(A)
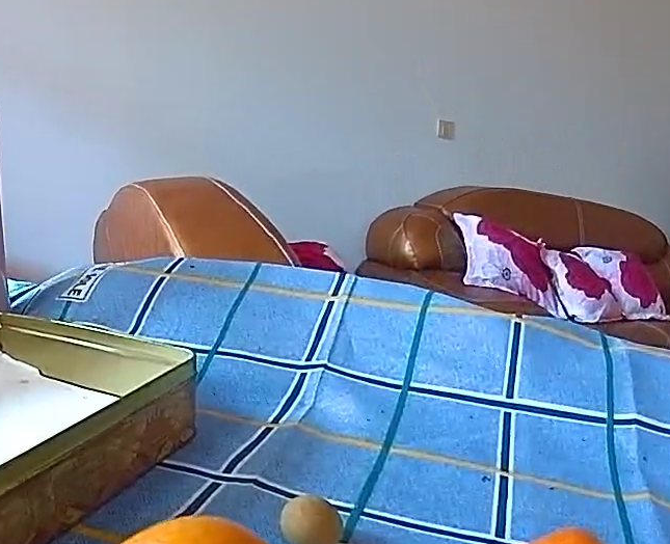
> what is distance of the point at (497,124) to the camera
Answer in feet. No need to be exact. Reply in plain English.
Somewhere near 10 ft.
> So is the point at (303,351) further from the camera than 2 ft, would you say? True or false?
False.
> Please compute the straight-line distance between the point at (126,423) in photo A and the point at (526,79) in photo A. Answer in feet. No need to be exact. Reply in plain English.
They're about 11 ft apart.
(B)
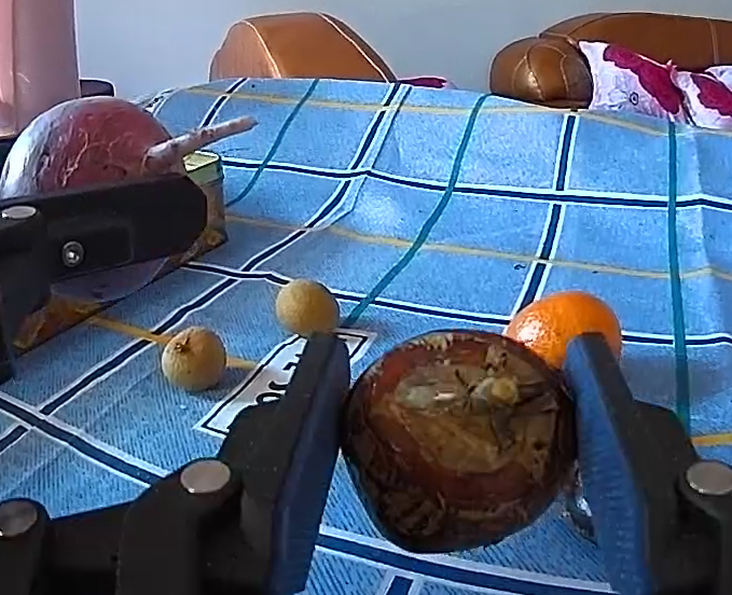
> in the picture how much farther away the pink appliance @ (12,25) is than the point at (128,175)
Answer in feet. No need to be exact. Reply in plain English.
1 ft behind.
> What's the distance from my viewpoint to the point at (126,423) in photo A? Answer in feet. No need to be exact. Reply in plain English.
1 ft or so.
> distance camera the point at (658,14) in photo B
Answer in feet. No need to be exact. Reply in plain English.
Roughly 9 ft from the viewpoint.
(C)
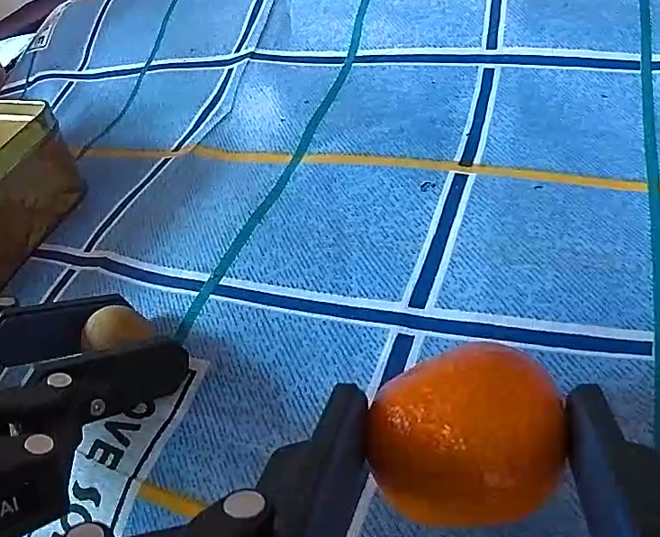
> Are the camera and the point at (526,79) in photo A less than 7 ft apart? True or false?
False.
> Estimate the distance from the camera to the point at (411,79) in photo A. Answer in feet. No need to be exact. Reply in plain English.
About 10 ft.
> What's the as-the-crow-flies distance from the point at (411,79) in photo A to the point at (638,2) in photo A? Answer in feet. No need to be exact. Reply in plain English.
My estimate is 6 ft.
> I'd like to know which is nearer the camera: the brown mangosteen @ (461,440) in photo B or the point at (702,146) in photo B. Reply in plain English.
The closer one is the brown mangosteen @ (461,440) in photo B.
